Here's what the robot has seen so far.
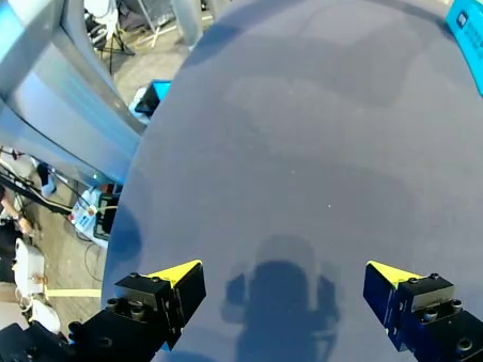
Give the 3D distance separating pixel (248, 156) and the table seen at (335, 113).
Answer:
roughly 14.3 cm
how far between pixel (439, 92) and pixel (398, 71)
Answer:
roughly 9.4 cm
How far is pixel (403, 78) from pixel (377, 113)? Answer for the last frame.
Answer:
roughly 11.7 cm
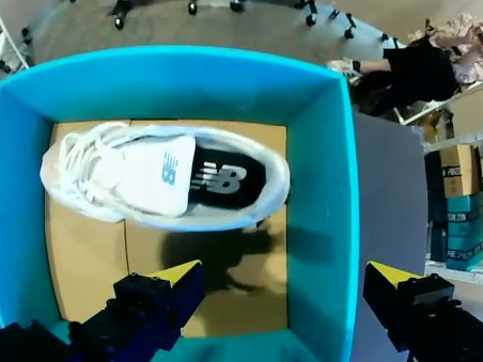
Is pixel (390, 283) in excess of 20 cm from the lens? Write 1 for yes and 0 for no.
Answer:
0
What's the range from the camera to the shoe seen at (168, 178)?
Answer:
roughly 17.0 cm
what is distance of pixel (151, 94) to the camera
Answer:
roughly 20.6 cm
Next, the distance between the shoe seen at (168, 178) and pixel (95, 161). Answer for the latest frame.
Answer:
roughly 8.0 cm
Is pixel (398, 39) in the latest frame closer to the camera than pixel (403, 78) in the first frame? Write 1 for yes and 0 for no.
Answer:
0
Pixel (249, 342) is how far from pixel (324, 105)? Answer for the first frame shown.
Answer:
roughly 34.3 cm
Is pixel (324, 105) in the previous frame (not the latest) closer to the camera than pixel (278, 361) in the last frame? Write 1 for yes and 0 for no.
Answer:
0
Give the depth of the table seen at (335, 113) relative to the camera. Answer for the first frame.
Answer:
roughly 29.7 cm
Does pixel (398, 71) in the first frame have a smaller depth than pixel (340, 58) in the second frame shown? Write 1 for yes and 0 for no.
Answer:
1
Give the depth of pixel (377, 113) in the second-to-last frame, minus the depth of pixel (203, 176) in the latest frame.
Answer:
5.4 cm
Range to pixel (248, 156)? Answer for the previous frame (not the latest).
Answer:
roughly 30.2 cm
